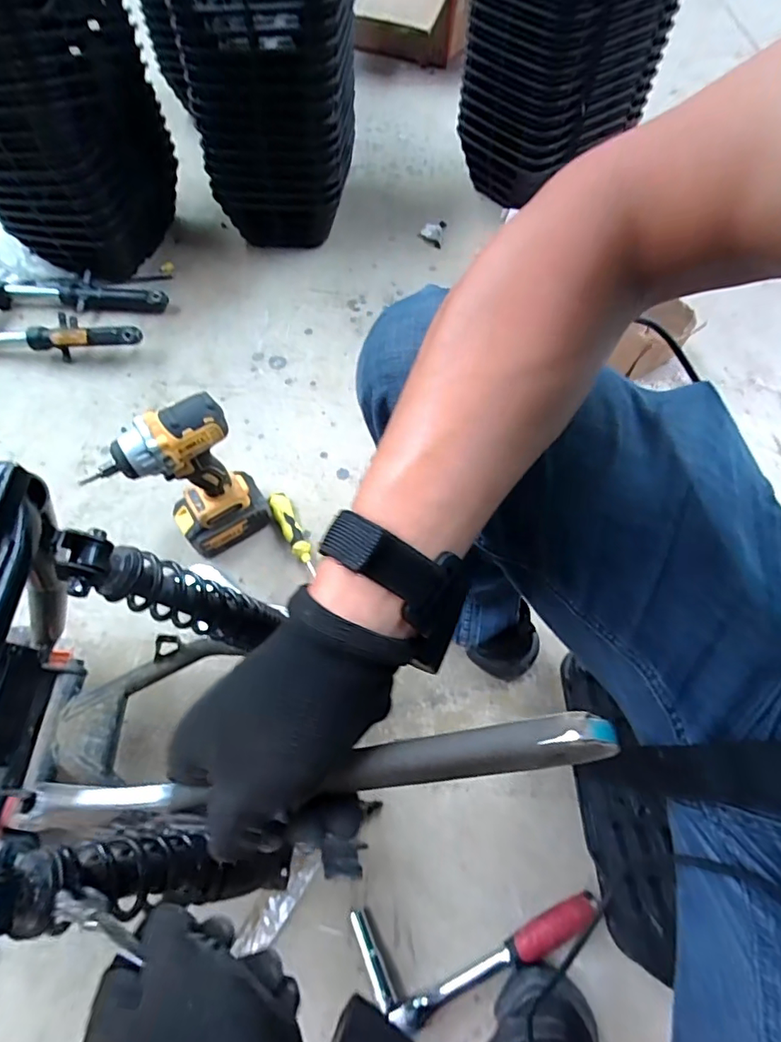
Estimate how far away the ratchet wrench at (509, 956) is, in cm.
50.3
